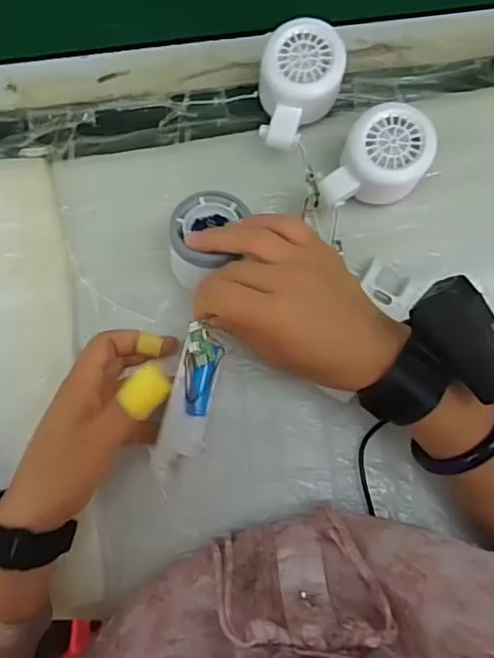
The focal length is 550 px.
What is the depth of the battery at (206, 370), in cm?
36.8
